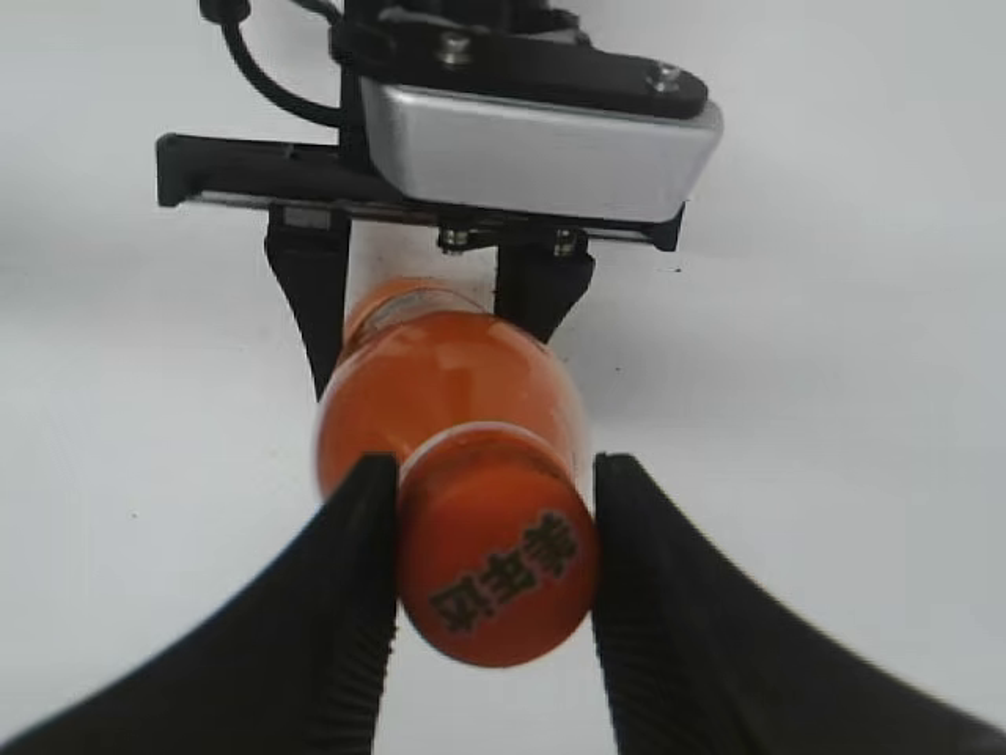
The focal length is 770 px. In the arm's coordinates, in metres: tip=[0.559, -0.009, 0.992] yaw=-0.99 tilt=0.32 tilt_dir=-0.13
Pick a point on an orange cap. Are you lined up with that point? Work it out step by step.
Orange cap: at (499, 571)
Going straight down, the gripper lands at: (499, 510)
Offset right in the picture ~ -0.005 m
Offset up in the picture ~ 0.000 m
Picture right, in the arm's axes = (cos(yaw), sin(yaw)) = (cos(-0.99), sin(-0.99)) = (0.549, -0.836)
Picture up, in the arm's axes = (-sin(yaw), cos(yaw)) = (0.836, 0.549)
Move = offset right * picture right + offset up * picture up = -0.005 * (0.549, -0.836) + 0.000 * (0.836, 0.549) = (-0.003, 0.004) m
Goal = tip + move = (0.559, -0.009) + (-0.003, 0.004) = (0.556, -0.005) m
Length of the move = sqrt((-0.003)**2 + 0.004**2) = 0.005 m
Lined up (within 0.02 m)? 0.005 < 0.02, so yes
